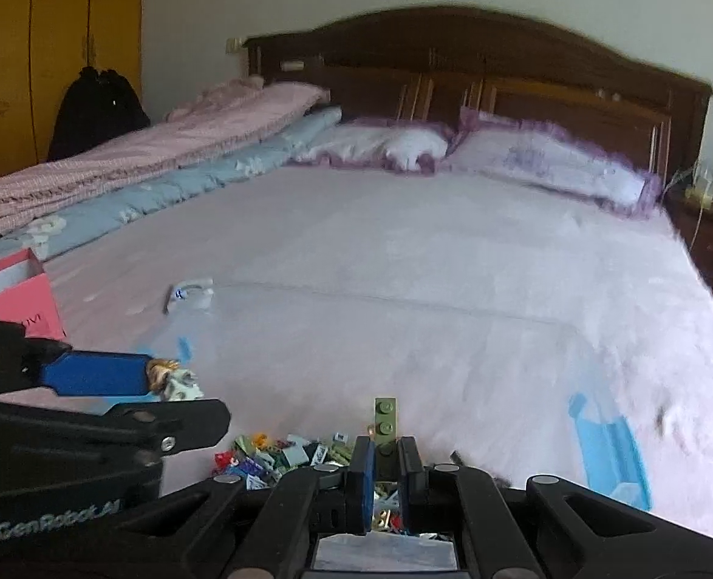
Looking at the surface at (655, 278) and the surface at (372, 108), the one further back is the surface at (372, 108).
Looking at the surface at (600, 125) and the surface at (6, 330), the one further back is the surface at (600, 125).
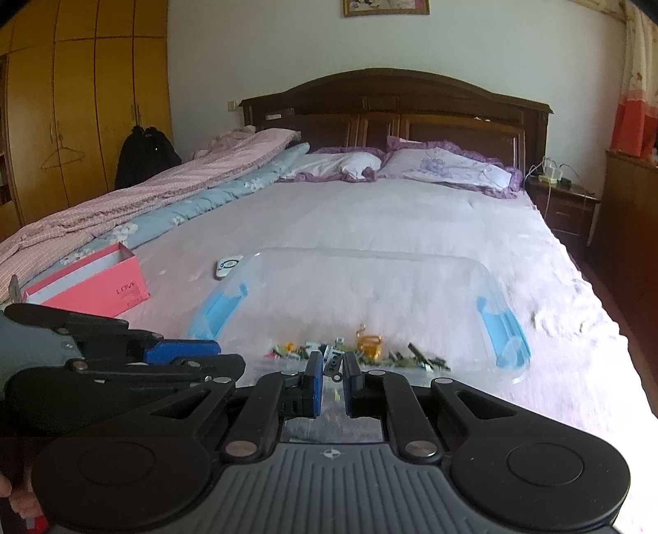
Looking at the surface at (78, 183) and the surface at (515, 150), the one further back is the surface at (78, 183).
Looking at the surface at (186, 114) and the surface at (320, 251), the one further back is the surface at (186, 114).
